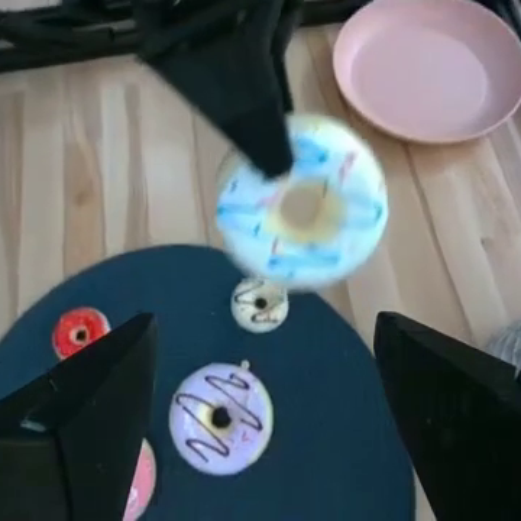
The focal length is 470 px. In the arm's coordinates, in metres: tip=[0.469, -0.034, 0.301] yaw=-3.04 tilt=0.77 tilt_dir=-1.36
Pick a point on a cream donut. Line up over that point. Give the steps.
Cream donut: pixel (220, 405)
Going straight down, the gripper lands at: (284, 426)
Offset right in the picture ≈ -0.050 m
Offset up in the picture ≈ 0.014 m
Picture right, in the arm's axes = (cos(yaw), sin(yaw)) = (cos(-3.04), sin(-3.04)) = (-0.995, -0.101)
Picture up, in the arm's axes = (-sin(yaw), cos(yaw)) = (0.101, -0.995)
Move = offset right · picture right + offset up · picture up = -0.050 · (-0.995, -0.101) + 0.014 · (0.101, -0.995) = (0.051, -0.009) m
Goal = tip + move = (0.469, -0.034) + (0.051, -0.009) = (0.520, -0.043) m
Distance to move = √(0.051² + (-0.009)²) = 0.052 m
Already lined up (within 0.02 m)? 0.052 ≥ 0.02, so no
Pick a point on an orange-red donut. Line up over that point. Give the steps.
Orange-red donut: pixel (81, 326)
Going straight down, the gripper lands at: (284, 426)
Offset right in the picture ≈ -0.172 m
Offset up in the picture ≈ 0.081 m
Picture right, in the arm's axes = (cos(yaw), sin(yaw)) = (cos(-3.04), sin(-3.04)) = (-0.995, -0.101)
Picture up, in the arm's axes = (-sin(yaw), cos(yaw)) = (0.101, -0.995)
Move = offset right · picture right + offset up · picture up = -0.172 · (-0.995, -0.101) + 0.081 · (0.101, -0.995) = (0.179, -0.063) m
Goal = tip + move = (0.469, -0.034) + (0.179, -0.063) = (0.648, -0.097) m
Distance to move = √(0.179² + (-0.063)²) = 0.190 m
Already lined up (within 0.02 m)? 0.190 ≥ 0.02, so no
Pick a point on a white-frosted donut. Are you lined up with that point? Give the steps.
White-frosted donut: pixel (258, 297)
Going straight down, the gripper lands at: (284, 426)
Offset right in the picture ≈ -0.018 m
Offset up in the picture ≈ 0.106 m
Picture right, in the arm's axes = (cos(yaw), sin(yaw)) = (cos(-3.04), sin(-3.04)) = (-0.995, -0.101)
Picture up, in the arm's axes = (-sin(yaw), cos(yaw)) = (0.101, -0.995)
Move = offset right · picture right + offset up · picture up = -0.018 · (-0.995, -0.101) + 0.106 · (0.101, -0.995) = (0.029, -0.104) m
Goal = tip + move = (0.469, -0.034) + (0.029, -0.104) = (0.498, -0.138) m
Distance to move = √(0.029² + (-0.104)²) = 0.108 m
Lined up (within 0.02 m)? 0.108 ≥ 0.02, so no
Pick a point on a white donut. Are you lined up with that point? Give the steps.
White donut: pixel (300, 222)
Going straight down, the gripper lands at: (284, 426)
Offset right in the picture ≈ 0.012 m
Offset up in the picture ≈ 0.080 m
Picture right, in the arm's axes = (cos(yaw), sin(yaw)) = (cos(-3.04), sin(-3.04)) = (-0.995, -0.101)
Picture up, in the arm's axes = (-sin(yaw), cos(yaw)) = (0.101, -0.995)
Move = offset right · picture right + offset up · picture up = 0.012 · (-0.995, -0.101) + 0.080 · (0.101, -0.995) = (-0.004, -0.081) m
Goal = tip + move = (0.469, -0.034) + (-0.004, -0.081) = (0.465, -0.115) m
Distance to move = √((-0.004)² + (-0.081)²) = 0.081 m
Lined up (within 0.02 m)? 0.081 ≥ 0.02, so no
